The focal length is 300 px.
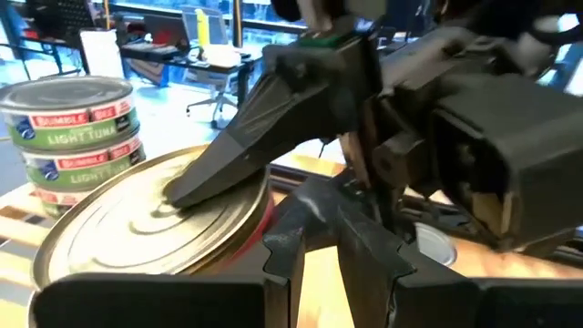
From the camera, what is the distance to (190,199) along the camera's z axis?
0.368 ft

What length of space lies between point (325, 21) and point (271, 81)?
31mm

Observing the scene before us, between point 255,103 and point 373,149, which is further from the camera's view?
point 373,149

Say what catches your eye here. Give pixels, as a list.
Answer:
- gold lid [137,219]
- gold-lidded blue-label tin [156,227]

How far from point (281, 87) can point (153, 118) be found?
2.816m

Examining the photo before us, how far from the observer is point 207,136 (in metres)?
2.422

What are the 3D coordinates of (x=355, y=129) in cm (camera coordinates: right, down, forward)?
(2.6, -1.6, 12.6)

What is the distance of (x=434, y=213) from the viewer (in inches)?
21.00

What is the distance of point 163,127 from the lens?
2491 millimetres

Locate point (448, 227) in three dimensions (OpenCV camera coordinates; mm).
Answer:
(268, 105, 509)

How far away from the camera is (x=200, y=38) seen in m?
2.044

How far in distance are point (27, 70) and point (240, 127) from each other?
3946 millimetres

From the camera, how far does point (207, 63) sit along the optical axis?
1723mm

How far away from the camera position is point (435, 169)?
5.13 inches

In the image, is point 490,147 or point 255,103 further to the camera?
point 255,103

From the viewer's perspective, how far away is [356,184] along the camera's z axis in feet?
0.495

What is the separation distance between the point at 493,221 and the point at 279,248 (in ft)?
0.276

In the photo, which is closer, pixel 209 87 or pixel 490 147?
pixel 490 147
